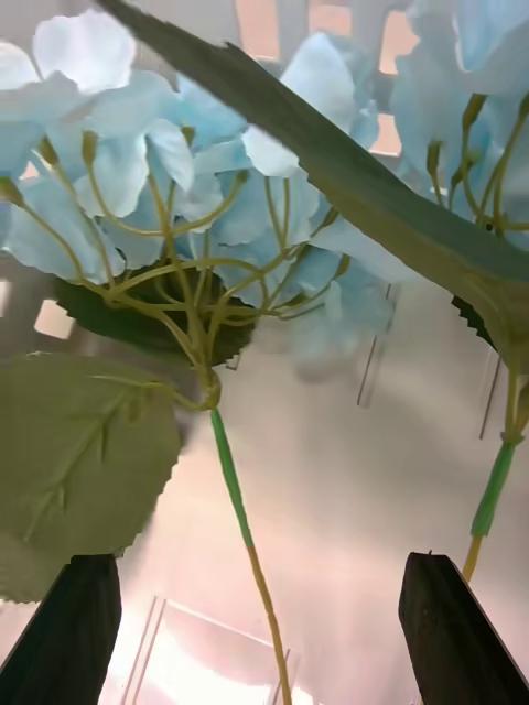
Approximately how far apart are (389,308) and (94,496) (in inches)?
5.82

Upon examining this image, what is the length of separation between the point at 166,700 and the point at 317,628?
0.237 ft

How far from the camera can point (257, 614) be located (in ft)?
0.59

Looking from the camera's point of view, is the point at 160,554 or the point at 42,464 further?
the point at 160,554

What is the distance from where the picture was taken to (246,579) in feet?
0.60

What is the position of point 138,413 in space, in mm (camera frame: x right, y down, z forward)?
(-52, 26, 183)

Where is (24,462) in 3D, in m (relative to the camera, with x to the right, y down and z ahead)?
(-0.090, 0.041, 0.162)

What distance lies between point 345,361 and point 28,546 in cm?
14.7

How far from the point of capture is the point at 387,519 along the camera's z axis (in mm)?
177

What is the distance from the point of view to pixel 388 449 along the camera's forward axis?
18.1 cm

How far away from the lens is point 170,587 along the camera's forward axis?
0.618ft

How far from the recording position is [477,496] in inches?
6.77

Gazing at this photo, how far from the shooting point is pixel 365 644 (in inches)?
6.73

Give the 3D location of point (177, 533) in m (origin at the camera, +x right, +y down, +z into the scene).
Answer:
(-0.037, 0.081, 0.192)

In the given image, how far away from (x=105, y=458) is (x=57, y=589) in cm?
8.3

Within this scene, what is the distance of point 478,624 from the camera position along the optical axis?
89 millimetres

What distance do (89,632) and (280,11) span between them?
274 mm

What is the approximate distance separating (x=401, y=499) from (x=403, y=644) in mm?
56

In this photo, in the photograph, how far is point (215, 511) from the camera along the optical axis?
7.49 inches

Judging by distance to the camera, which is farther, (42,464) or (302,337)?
(302,337)
